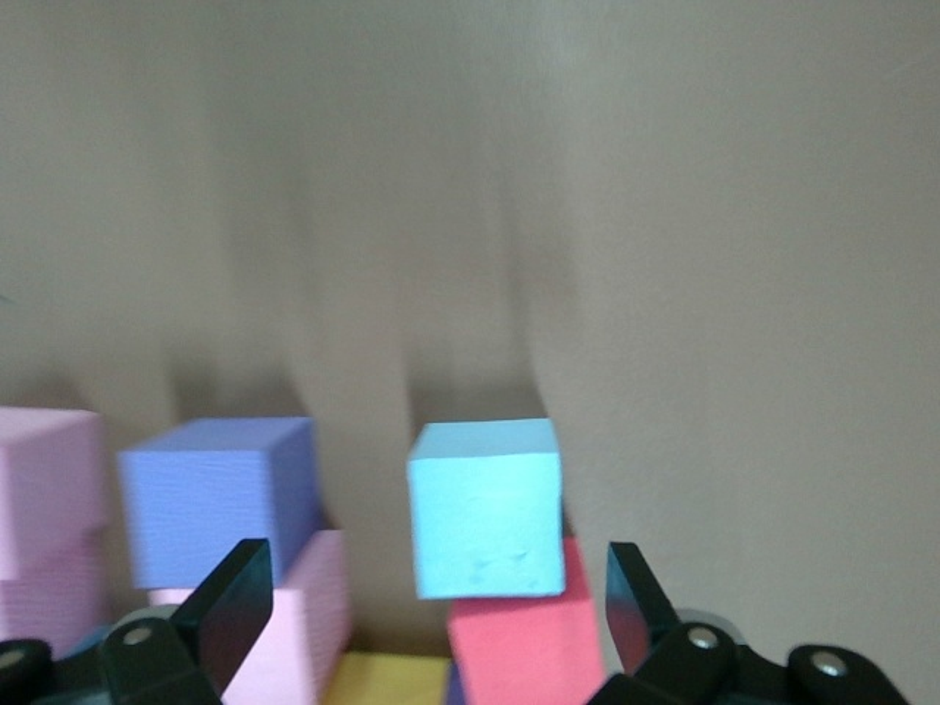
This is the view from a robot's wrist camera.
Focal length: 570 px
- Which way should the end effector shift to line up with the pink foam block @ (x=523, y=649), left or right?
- Pretty sure it's right.
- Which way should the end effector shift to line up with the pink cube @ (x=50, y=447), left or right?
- Pretty sure it's left.
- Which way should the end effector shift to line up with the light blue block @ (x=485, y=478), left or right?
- Pretty sure it's right.
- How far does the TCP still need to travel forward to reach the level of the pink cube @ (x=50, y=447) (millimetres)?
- Approximately 103 mm.
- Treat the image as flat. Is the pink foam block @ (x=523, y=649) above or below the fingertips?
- In the image, the pink foam block @ (x=523, y=649) is below the fingertips.
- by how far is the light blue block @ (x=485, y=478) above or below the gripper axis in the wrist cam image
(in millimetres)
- Approximately 9 mm up.
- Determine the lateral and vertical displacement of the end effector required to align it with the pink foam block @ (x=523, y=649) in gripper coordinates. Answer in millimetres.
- The gripper should go 30 mm right and 63 mm down.
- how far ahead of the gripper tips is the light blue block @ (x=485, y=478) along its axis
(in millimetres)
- 64 mm in the pointing direction.
